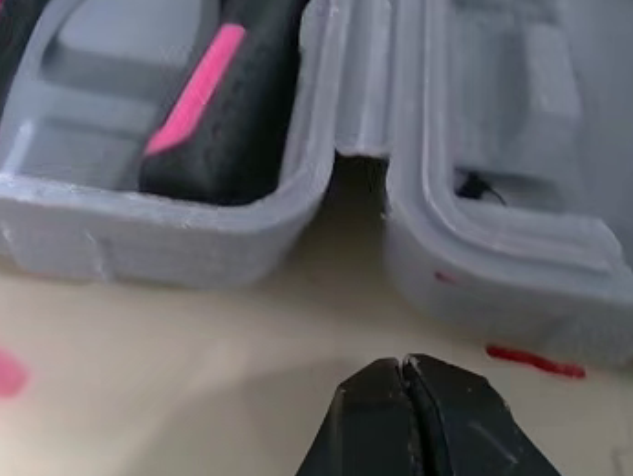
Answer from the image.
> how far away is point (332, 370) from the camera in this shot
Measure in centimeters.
About 10.1 centimeters from the camera.
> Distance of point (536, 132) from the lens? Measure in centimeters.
12.5 centimeters.
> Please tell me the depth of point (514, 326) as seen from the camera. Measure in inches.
I'd estimate 3.8 inches.
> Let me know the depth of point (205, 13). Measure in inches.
Depth: 5.1 inches.
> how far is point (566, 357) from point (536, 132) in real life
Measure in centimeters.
Best guess: 4.2 centimeters.
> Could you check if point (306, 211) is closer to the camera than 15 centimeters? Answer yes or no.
Yes
